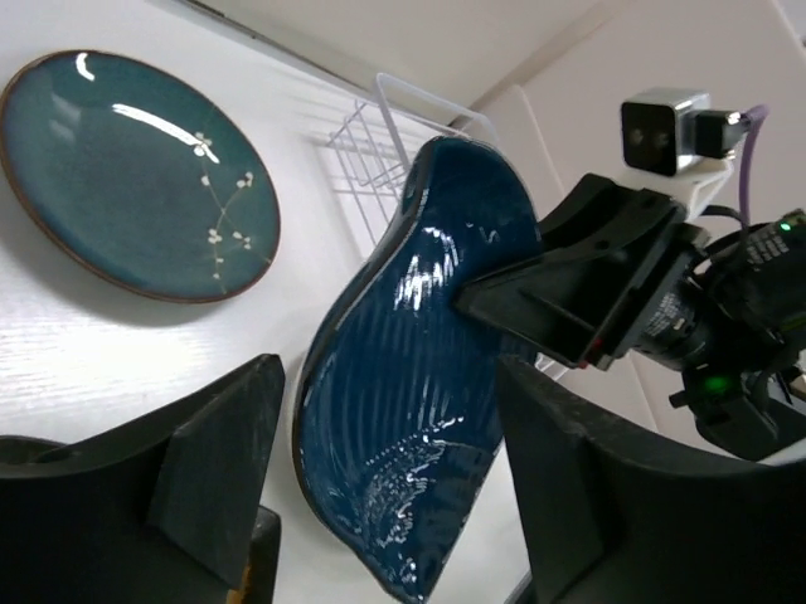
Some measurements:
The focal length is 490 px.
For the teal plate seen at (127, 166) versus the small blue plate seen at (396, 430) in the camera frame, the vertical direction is up.
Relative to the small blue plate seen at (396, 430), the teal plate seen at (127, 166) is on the left in the image.
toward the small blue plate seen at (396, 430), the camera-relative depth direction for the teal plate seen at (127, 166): closer
